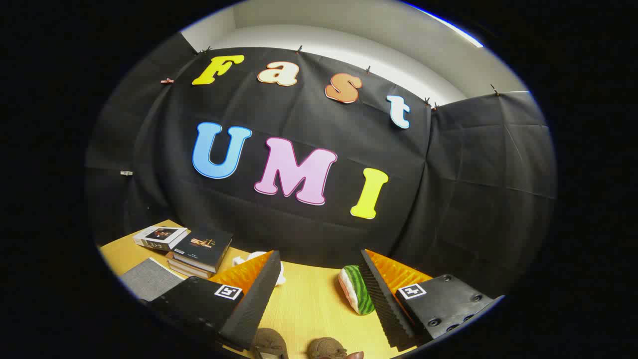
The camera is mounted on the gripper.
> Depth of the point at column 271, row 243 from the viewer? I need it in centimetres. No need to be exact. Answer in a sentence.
The picture puts the point at column 271, row 243 at a depth of 78 cm.
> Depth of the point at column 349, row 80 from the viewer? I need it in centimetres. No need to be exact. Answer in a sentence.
The picture puts the point at column 349, row 80 at a depth of 79 cm.
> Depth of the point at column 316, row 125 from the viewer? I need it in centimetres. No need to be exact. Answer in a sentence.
The picture puts the point at column 316, row 125 at a depth of 78 cm.
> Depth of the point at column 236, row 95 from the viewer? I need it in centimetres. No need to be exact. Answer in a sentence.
The picture puts the point at column 236, row 95 at a depth of 66 cm.
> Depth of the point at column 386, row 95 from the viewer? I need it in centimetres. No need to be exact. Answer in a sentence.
The picture puts the point at column 386, row 95 at a depth of 85 cm.
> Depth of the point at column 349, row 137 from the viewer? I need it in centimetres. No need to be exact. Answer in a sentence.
The picture puts the point at column 349, row 137 at a depth of 82 cm.
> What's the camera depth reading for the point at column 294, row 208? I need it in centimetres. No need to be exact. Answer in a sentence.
The estimated depth of the point at column 294, row 208 from the camera is 79 cm.
